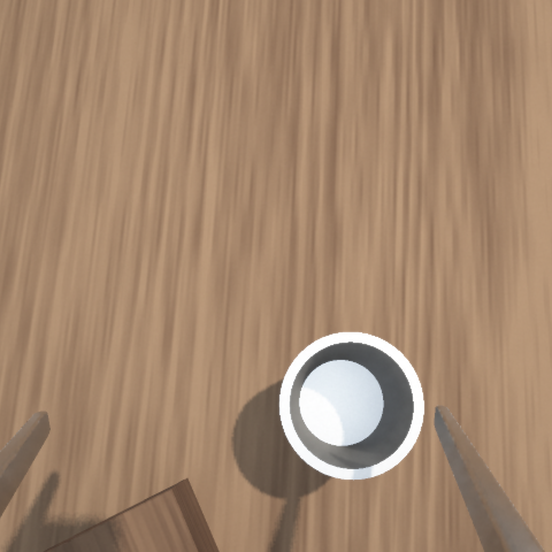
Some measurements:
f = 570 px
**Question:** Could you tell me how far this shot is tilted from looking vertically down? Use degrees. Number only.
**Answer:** 12

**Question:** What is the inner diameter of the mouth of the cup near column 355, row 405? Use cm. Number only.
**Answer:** 4.2

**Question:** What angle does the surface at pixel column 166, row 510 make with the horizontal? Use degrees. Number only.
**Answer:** 0

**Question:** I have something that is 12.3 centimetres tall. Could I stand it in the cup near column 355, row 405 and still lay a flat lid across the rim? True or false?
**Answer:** False

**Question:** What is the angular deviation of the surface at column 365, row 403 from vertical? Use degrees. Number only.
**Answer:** 90

